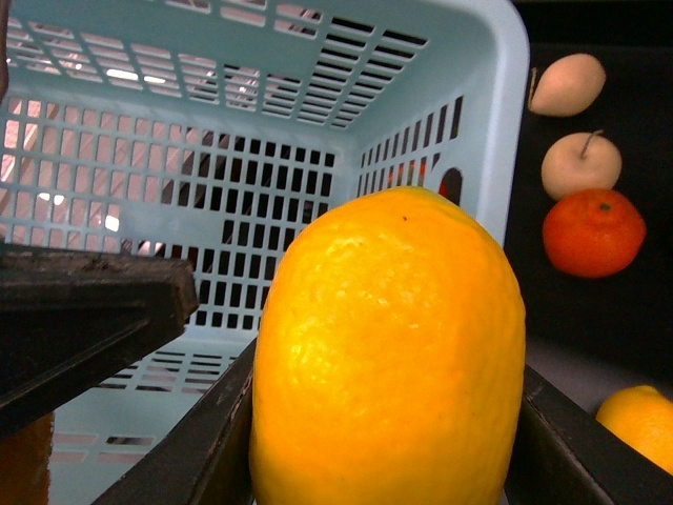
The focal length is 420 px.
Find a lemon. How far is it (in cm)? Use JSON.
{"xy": [389, 374], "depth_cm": 6.1}
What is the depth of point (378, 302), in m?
0.063
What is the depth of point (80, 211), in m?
0.350
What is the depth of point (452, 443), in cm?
6.0
